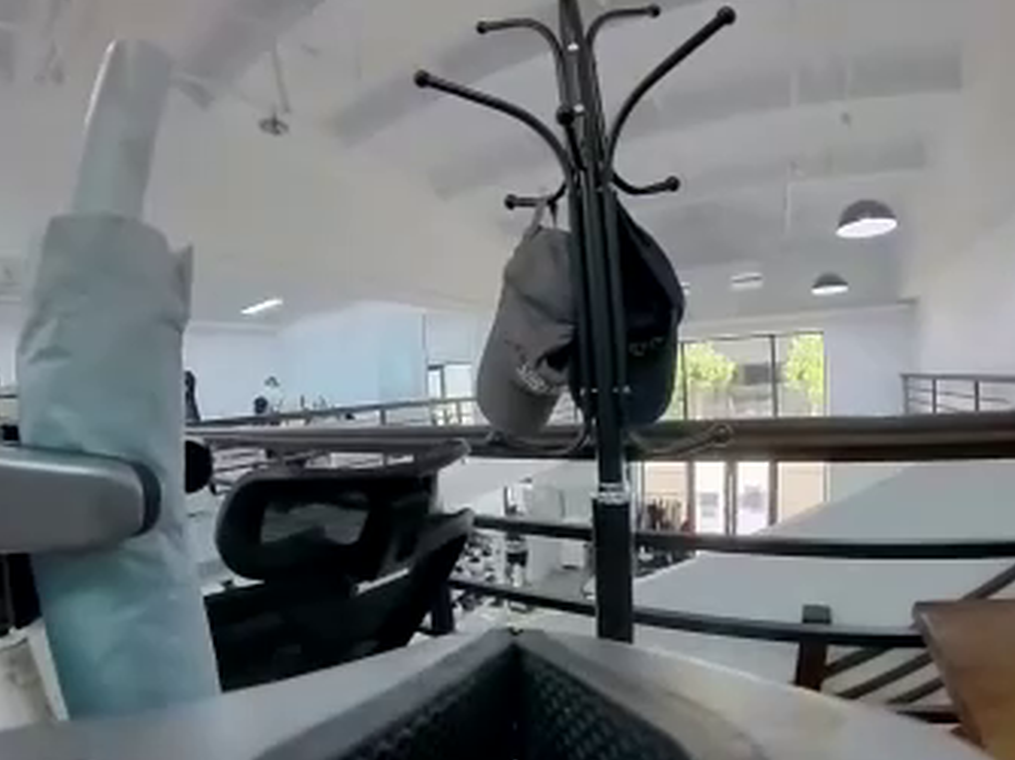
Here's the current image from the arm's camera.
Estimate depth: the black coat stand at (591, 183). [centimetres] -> Close to 51.0 cm.
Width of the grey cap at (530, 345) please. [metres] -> The grey cap at (530, 345): about 0.096 m.
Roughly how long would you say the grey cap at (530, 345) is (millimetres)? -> I'd put the grey cap at (530, 345) at 266 mm.
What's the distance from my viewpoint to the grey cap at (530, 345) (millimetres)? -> It's 529 mm away.
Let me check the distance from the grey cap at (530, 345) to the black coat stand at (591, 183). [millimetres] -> About 209 mm.
